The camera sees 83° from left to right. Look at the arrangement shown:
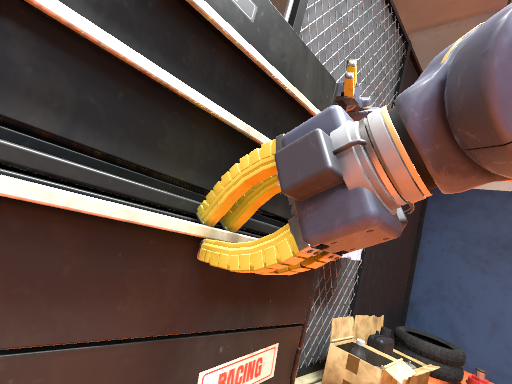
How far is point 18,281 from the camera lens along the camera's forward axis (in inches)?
7.12

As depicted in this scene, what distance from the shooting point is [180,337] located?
276 mm

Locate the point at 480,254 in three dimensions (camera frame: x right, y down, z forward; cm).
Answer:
(163.4, 45.5, 209.2)

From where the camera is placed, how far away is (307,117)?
0.449m

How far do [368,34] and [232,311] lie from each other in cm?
151.6

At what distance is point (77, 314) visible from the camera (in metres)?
0.207

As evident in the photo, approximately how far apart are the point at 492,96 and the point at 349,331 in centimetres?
147.3

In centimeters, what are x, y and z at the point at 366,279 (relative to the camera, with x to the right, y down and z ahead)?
(65.8, 52.1, 171.0)

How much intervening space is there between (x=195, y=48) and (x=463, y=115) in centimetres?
25.4

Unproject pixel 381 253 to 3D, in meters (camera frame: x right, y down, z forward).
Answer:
(0.806, 0.395, 1.847)

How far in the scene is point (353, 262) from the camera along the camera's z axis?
5.120 ft

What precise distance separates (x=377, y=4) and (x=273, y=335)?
67.21 inches

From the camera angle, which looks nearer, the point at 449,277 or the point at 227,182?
the point at 227,182

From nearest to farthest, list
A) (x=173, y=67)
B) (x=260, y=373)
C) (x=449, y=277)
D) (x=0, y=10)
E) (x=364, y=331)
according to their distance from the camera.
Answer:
(x=0, y=10) < (x=173, y=67) < (x=260, y=373) < (x=364, y=331) < (x=449, y=277)

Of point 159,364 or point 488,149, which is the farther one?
point 159,364

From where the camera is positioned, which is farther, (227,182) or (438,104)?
(227,182)

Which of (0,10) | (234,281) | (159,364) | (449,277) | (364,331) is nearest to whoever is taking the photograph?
(0,10)

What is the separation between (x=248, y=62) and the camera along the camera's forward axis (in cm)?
34.9

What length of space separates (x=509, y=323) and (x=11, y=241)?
264.2 centimetres

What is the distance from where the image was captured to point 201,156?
308mm

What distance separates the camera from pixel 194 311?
0.920 feet

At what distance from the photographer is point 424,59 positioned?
2.772 metres
